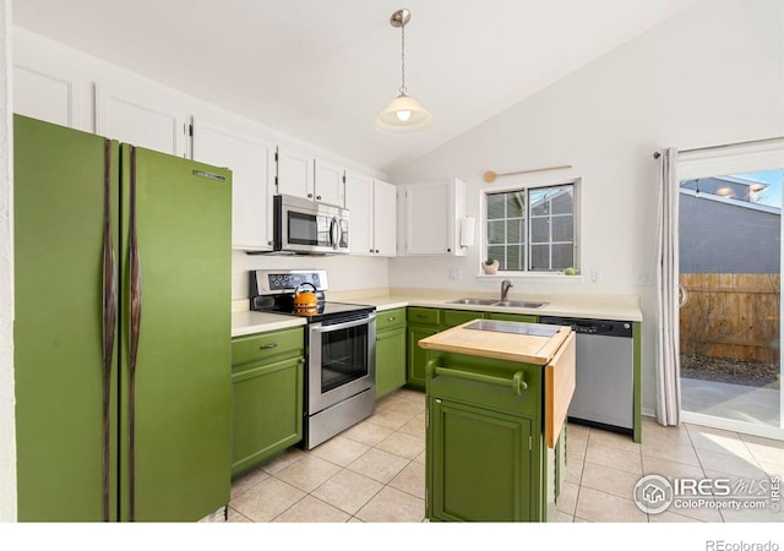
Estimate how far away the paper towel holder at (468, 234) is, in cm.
387.9
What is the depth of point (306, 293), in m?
2.896
